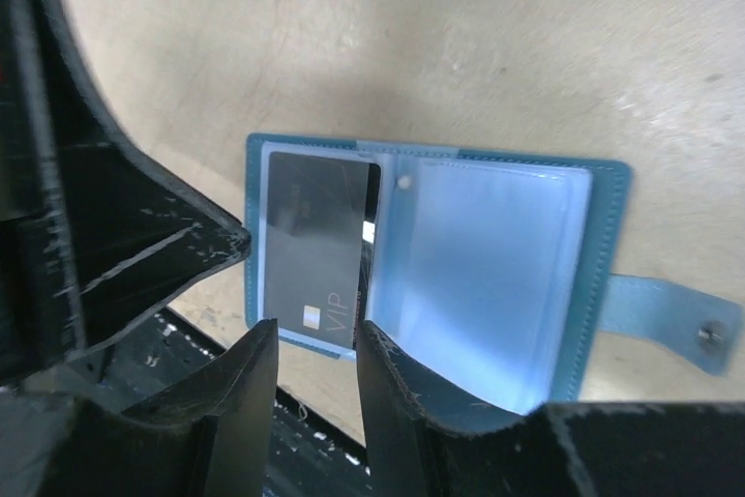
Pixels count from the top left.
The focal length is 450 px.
Pushing the strap at (x=658, y=311) from its right side in the image, would it travel toward the edge or the middle of the photo?
A: the edge B: the middle
Answer: B
If the gripper is at the image centre, which way, left or right, must it move in the image to reach the strap at (x=658, y=311)?
A: left B: right
Answer: B
